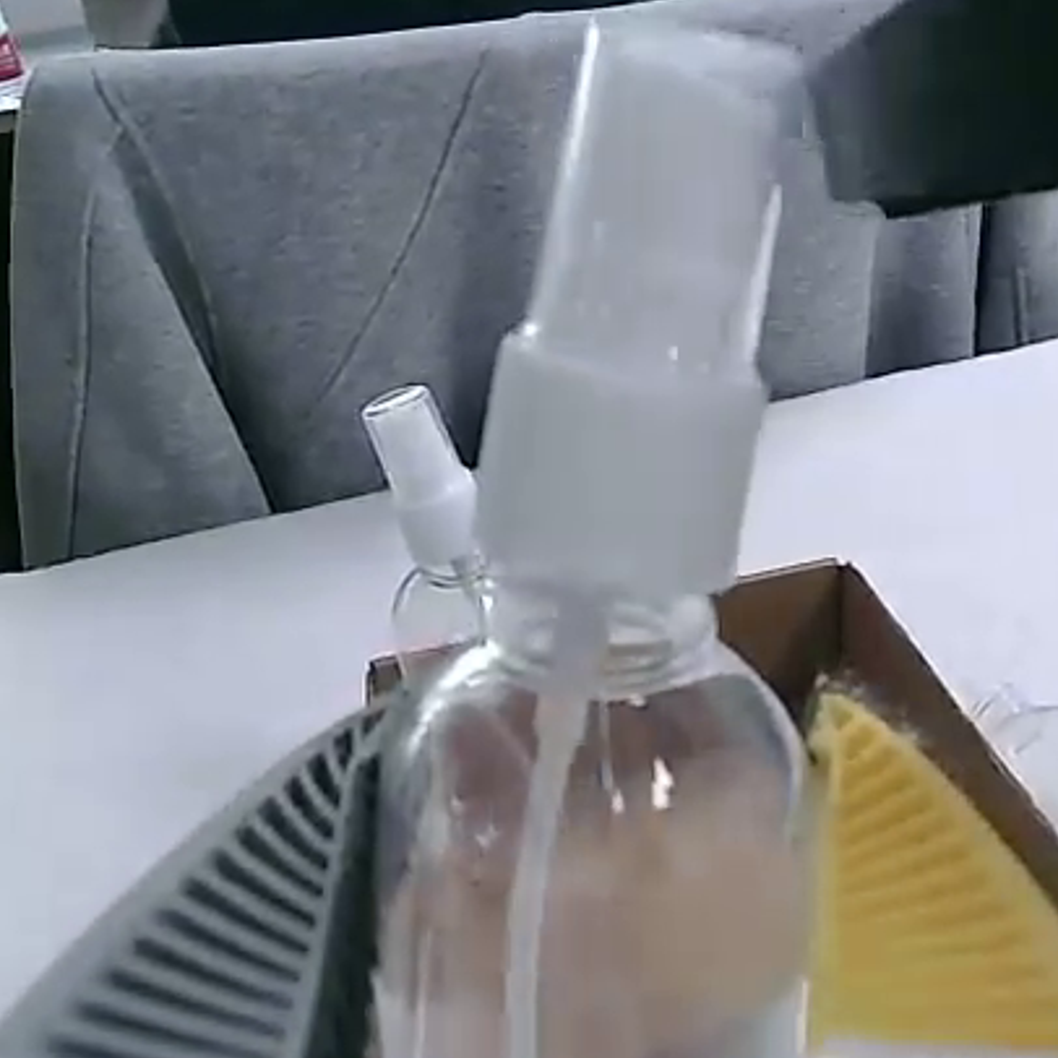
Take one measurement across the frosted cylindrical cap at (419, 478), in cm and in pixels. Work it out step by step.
True size ≈ 2.0 cm
Edge pixels: (392, 488), (461, 464)
Apparent size = √((461 - 392)² + (488 - 464)²) = 73 px
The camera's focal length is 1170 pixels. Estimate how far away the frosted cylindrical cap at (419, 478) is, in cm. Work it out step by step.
Distance from the camera = focal length · true size / apparent size = 1170 · 2.0 / 73 = 32.1 cm
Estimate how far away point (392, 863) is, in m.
0.129
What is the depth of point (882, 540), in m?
0.457
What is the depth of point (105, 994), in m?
0.103
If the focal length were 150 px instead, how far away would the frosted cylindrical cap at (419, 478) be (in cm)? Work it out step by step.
Distance from the camera = focal length · true size / apparent size = 150 · 2.0 / 73 = 4.1 cm
